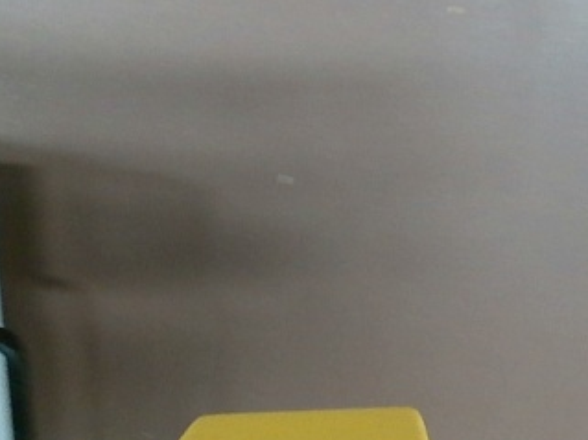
> Work out how far pixel x=54, y=367 is from the camera's viewpoint. Answer in a sentence.
The camera is 0.567 meters from pixel x=54, y=367.
> I'd like the distance from the camera to pixel x=78, y=115. Tell me briefly.
0.510 meters from the camera.
> Depth reading at pixel x=491, y=426? Tell me briefly.
About 0.506 meters.
